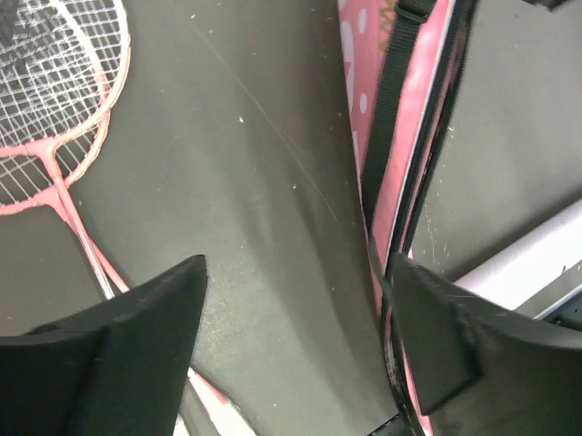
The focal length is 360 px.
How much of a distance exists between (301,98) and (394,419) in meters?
0.409

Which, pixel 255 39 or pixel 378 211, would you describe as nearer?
pixel 378 211

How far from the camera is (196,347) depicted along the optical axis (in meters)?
0.356

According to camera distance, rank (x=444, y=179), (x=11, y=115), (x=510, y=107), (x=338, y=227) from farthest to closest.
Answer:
(x=510, y=107) > (x=444, y=179) > (x=338, y=227) > (x=11, y=115)

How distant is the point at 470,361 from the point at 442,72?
8.19 inches

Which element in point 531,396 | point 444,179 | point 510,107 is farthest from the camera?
point 510,107

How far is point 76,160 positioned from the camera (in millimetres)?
307

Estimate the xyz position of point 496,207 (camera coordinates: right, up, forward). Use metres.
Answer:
(0.280, 0.015, 0.494)

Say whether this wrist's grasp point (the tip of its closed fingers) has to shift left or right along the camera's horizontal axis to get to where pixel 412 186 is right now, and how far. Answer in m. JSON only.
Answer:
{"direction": "right", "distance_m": 0.083}

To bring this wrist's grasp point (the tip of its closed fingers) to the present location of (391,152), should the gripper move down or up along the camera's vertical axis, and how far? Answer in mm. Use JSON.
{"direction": "up", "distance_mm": 68}

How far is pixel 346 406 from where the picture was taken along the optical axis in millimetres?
422

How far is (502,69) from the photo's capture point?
0.487m

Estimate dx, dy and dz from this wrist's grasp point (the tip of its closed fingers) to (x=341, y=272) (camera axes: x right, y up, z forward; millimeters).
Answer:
(52, -44, 262)

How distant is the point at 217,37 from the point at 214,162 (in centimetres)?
12.4

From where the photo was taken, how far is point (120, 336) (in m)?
0.079

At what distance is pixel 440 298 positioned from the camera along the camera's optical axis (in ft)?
0.317

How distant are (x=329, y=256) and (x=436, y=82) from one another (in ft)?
0.733

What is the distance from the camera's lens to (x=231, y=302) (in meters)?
0.367

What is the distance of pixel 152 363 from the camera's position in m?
0.096

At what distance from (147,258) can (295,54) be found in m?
0.259

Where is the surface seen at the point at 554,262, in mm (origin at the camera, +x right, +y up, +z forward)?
(332, -56, 451)

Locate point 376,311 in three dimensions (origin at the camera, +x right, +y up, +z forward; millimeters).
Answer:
(97, -112, 430)

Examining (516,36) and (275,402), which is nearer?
(275,402)

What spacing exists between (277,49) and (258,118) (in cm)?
7.7

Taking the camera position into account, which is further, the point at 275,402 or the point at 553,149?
the point at 553,149

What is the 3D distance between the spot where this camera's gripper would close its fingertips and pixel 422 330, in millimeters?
56

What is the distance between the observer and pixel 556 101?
20.79 inches
